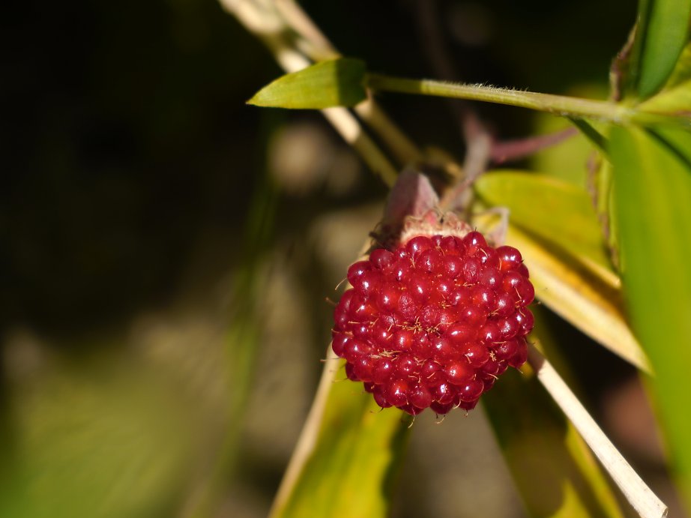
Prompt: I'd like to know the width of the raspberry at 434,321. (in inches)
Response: 0.6 in

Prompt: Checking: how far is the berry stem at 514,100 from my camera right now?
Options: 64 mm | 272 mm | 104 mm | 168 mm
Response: 64 mm

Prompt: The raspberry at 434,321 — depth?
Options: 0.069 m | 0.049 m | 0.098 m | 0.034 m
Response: 0.069 m

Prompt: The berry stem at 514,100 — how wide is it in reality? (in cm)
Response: 0.1 cm

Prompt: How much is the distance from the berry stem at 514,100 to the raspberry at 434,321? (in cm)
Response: 1.7 cm

